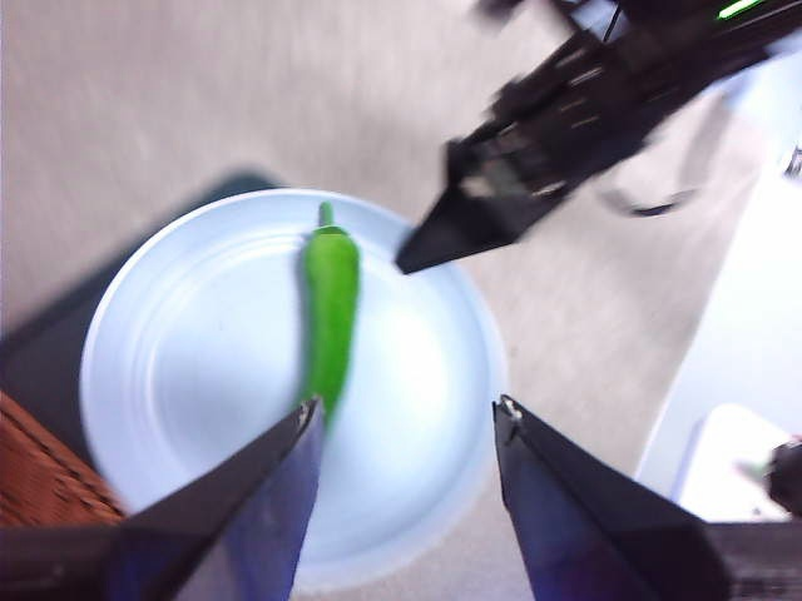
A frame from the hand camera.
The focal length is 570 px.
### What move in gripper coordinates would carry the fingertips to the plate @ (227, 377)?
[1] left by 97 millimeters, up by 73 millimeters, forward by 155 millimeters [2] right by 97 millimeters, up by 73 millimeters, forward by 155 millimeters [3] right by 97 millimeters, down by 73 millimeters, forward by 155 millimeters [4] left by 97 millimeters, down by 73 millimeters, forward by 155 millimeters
4

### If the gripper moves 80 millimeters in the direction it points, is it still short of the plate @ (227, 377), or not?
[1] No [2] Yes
2

